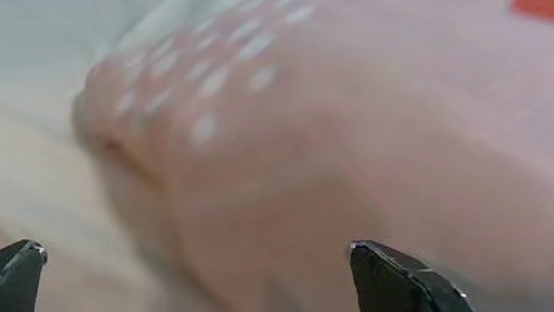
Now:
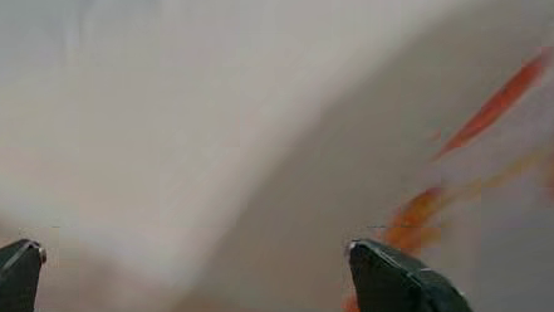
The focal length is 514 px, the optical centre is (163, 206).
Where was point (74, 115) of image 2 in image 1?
[95, 109]
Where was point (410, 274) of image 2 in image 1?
on the gripper
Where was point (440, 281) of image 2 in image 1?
on the gripper
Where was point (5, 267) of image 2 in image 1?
on the gripper
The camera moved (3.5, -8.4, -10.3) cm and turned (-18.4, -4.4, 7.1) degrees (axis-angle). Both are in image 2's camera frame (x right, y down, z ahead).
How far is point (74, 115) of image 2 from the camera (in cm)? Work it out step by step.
Match in image 1: (95, 109)
Lens distortion: small
Without the rotation = (95, 109) rotated by (18.4, 4.4, -7.1) degrees = (106, -69)
Shift in y = -69 − 115 = -184 px
Pixels from centre = -69 − 206 = -275 px
Depth = (focal length × move down − pixels from centre × move ahead) ÷ shift = (514 × (-8.4) − (-275) × (-10.3)) ÷ (-184) = (-4317.6 − 2832.5) ÷ (-184) = -7150.1 ÷ (-184) = 38.9 cm
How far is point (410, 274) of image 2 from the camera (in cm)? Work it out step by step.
Match in image 1: it moves with the camera, so can't triangulate
Depth ≈ 8.9 cm
